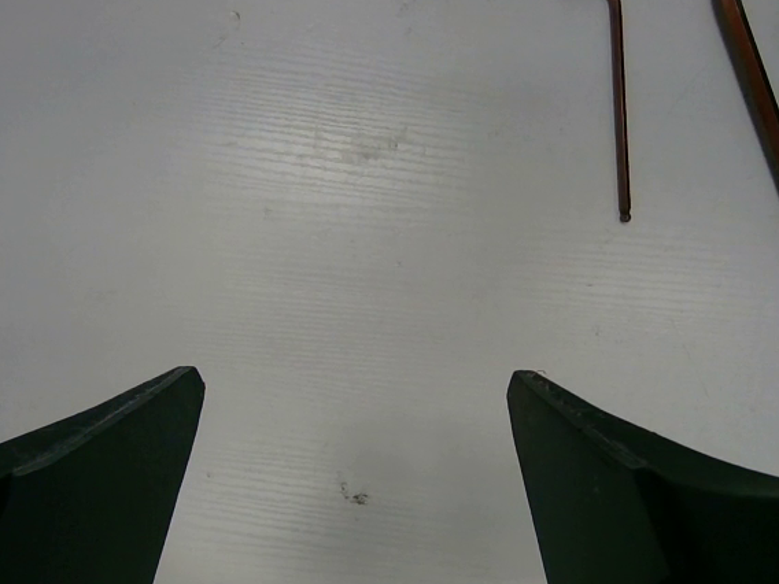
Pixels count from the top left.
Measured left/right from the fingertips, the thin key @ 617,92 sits 0.132 meters to the right.
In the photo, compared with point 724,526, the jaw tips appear higher.
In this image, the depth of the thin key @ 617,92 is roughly 0.279 meters.
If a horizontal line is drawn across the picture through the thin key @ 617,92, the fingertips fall below it.
